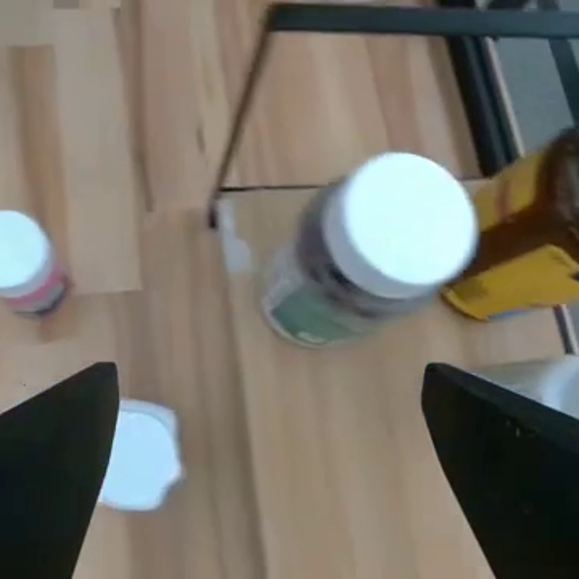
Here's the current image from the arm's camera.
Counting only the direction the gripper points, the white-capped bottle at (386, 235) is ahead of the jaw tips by 8cm.
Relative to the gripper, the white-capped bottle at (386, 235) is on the right.
